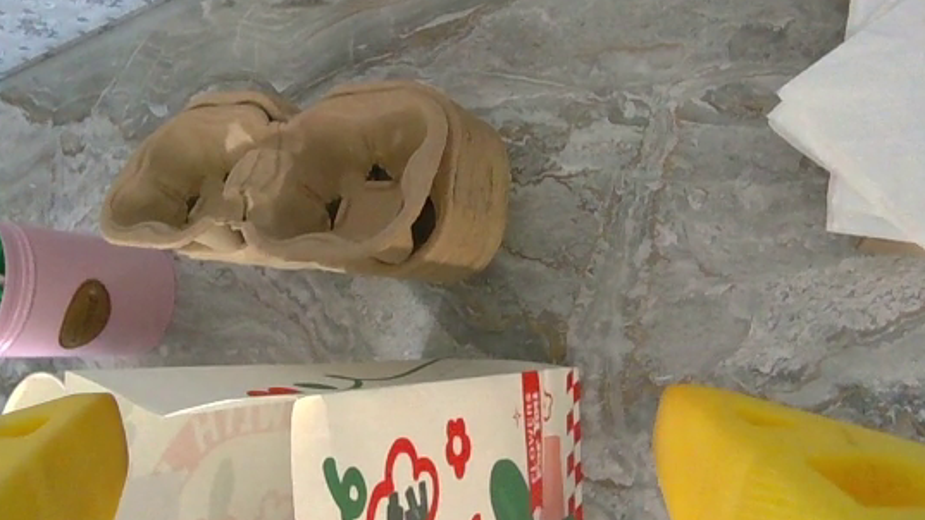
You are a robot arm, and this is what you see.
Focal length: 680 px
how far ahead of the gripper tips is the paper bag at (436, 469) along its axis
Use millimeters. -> Still 102 millimeters.
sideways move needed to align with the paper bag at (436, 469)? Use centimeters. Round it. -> About 2 centimeters to the right.
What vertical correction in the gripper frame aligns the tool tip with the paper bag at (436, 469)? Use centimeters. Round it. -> Shift 13 centimeters down.
